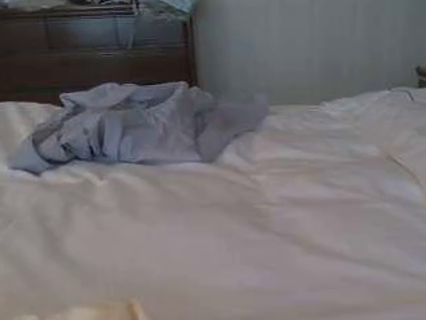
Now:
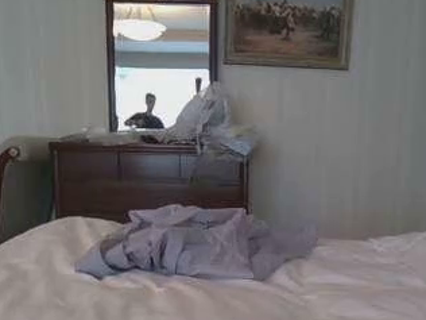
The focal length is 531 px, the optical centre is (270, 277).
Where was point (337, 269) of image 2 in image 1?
[289, 141]
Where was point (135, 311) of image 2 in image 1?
[77, 211]
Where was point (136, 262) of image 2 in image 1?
[75, 153]
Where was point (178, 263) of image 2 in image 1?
[120, 150]
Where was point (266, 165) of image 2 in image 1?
[211, 21]
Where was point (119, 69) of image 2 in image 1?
out of view
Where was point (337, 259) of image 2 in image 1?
[289, 130]
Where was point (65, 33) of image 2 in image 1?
out of view
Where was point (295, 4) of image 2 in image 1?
out of view
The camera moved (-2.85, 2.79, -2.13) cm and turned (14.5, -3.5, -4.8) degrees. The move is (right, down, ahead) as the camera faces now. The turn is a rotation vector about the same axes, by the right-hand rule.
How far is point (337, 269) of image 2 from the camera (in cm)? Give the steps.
In image 1: (289, 141)
Lens distortion: small
With the camera's turn undone = (289, 141) rotated by (-14.5, 3.5, 4.8) degrees = (326, 281)
Disparity in y = 281 - 269 = 12 px
Pixels from centre = 281 - 277 = 4 px
Depth = (focal length · move down - pixels from centre · move ahead) / disparity = (531 · 2.79 - 4 · (-2.13)) / 12 = (1481.49 - (-8.52)) / 12 = 1490.01 / 12 = 124.2 cm
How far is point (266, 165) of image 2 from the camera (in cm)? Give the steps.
In image 1: (211, 21)
Lens distortion: small
With the camera's turn undone = (211, 21) rotated by (-14.5, 3.5, 4.8) degrees = (262, 170)
Disparity in y = 170 - 165 = 5 px, too small to triangulate
Depth ≈ 350.2 cm
